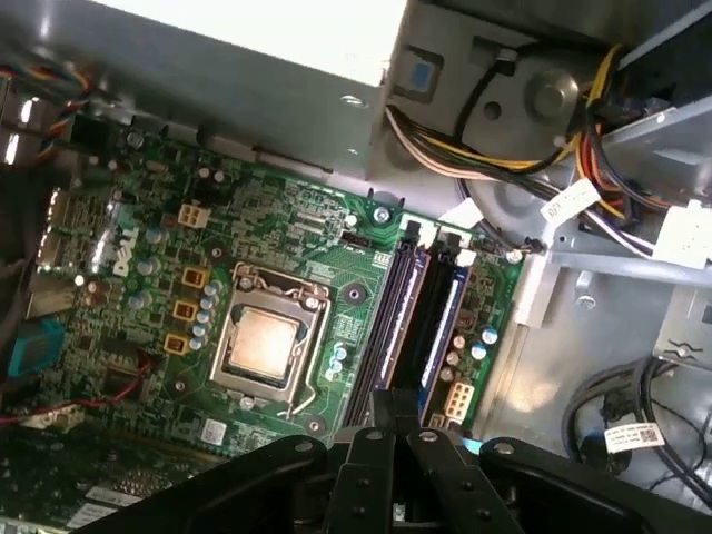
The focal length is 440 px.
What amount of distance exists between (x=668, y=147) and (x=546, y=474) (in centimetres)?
13.8

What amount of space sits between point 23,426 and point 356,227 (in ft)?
0.645

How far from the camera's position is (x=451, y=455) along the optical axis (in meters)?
0.109

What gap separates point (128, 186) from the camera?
0.742ft

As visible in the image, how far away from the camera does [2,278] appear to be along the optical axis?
6.60 inches

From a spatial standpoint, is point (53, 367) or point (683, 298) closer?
point (683, 298)

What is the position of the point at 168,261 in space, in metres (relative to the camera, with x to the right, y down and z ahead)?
(-0.099, -0.005, 0.229)

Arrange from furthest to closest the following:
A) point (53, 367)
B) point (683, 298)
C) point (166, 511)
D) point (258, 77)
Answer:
1. point (53, 367)
2. point (683, 298)
3. point (258, 77)
4. point (166, 511)

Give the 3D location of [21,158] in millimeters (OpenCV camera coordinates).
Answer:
(-141, -48, 183)

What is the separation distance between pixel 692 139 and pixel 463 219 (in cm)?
10.1

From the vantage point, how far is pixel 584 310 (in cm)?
25.0

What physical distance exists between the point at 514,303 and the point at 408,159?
97mm

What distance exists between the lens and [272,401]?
23.4cm

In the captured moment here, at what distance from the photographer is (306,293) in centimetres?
22.7

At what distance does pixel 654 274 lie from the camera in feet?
0.492

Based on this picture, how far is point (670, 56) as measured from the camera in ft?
0.517

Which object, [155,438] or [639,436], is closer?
[639,436]

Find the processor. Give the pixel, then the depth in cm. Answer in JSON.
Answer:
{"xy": [264, 339], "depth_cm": 22.8}
